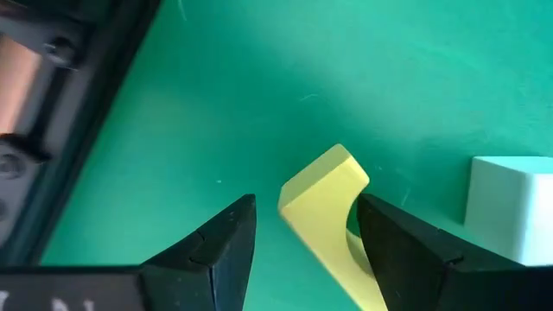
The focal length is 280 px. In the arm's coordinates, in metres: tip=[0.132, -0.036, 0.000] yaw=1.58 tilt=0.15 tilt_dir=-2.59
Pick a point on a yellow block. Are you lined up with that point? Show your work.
Yellow block: at (321, 208)
Spot straight below the gripper: (304, 207)
Gap right in the image ≈ 0.004 m
Gap up in the image ≈ 0.009 m
Image right, in the arm's axes = (cos(yaw), sin(yaw)) = (cos(1.58), sin(1.58)) = (-0.009, 1.000)
Image up, in the arm's axes = (-sin(yaw), cos(yaw)) = (-1.000, -0.009)
Move = gap right * image right + gap up * image up = 0.004 * (-0.009, 1.000) + 0.009 * (-1.000, -0.009) = (-0.009, 0.004) m
New position = tip + move = (0.132, -0.036) + (-0.009, 0.004) = (0.123, -0.032) m
Length of the move = sqrt((-0.009)^2 + 0.004^2) = 0.010 m
Lined up (within 0.02 m)? 0.010 < 0.02, so yes
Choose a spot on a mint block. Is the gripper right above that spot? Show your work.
Mint block: at (510, 203)
Spot straight below the gripper: (304, 207)
Gap right in the image ≈ 0.067 m
Gap up in the image ≈ 0.007 m
Image right, in the arm's axes = (cos(yaw), sin(yaw)) = (cos(1.58), sin(1.58)) = (-0.009, 1.000)
Image up, in the arm's axes = (-sin(yaw), cos(yaw)) = (-1.000, -0.009)
Move = gap right * image right + gap up * image up = 0.067 * (-0.009, 1.000) + 0.007 * (-1.000, -0.009) = (-0.008, 0.067) m
New position = tip + move = (0.132, -0.036) + (-0.008, 0.067) = (0.124, 0.031) m
Length of the move = sqrt((-0.008)^2 + 0.067^2) = 0.067 m
Lined up (within 0.02 m)? 0.067 >= 0.02, so no
